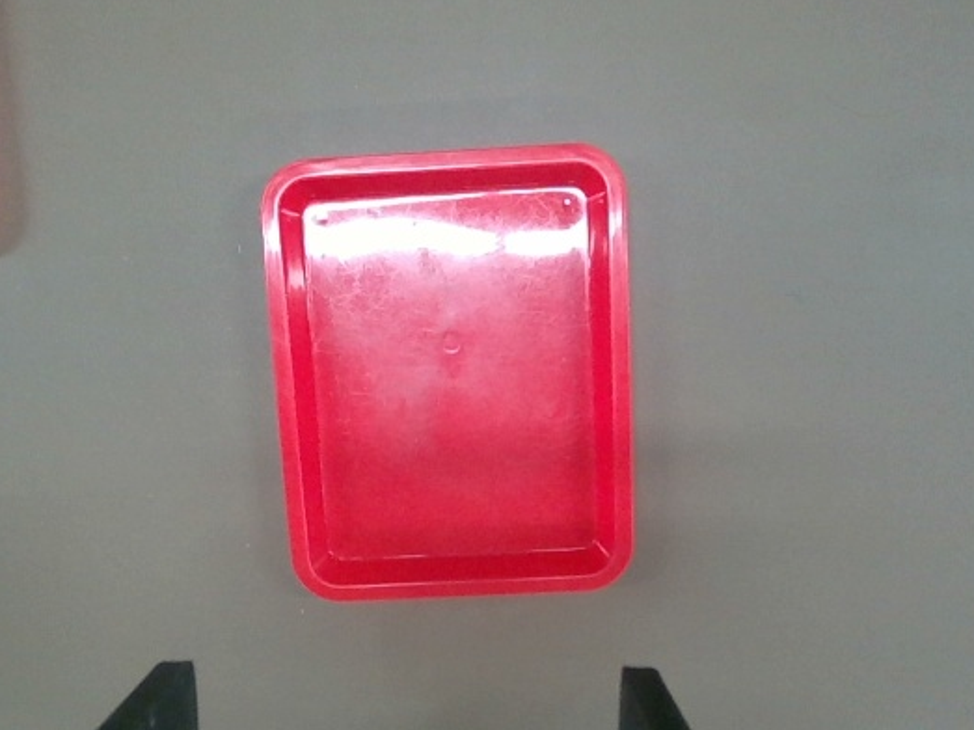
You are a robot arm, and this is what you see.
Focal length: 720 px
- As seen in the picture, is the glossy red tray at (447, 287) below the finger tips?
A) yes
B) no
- B
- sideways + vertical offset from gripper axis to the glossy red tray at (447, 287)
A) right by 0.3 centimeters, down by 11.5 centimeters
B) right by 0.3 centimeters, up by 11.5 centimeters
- B
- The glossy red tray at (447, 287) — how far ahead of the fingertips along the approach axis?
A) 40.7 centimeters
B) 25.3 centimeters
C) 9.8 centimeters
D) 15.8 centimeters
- A
